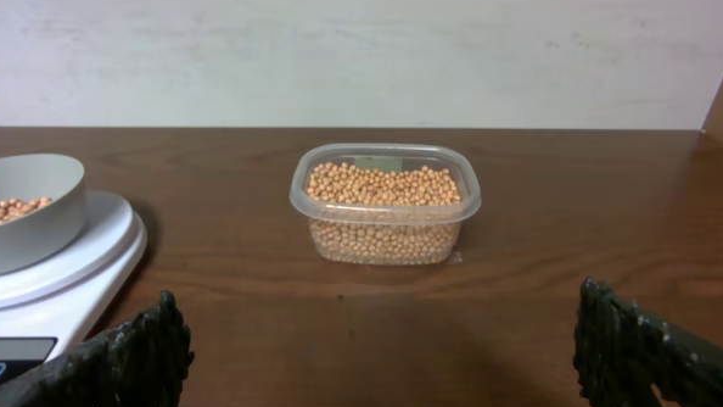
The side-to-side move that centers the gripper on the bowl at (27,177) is 30.4 cm to the left.
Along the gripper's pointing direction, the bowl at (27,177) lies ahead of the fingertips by 24.3 cm.
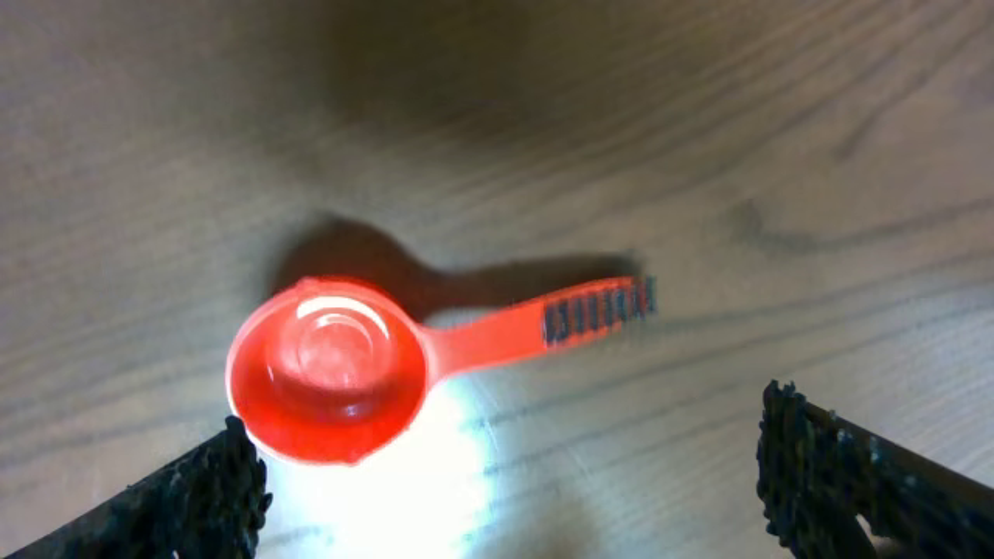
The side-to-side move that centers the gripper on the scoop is 5.8 cm to the left.
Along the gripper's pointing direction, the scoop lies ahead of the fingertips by 8.4 cm.
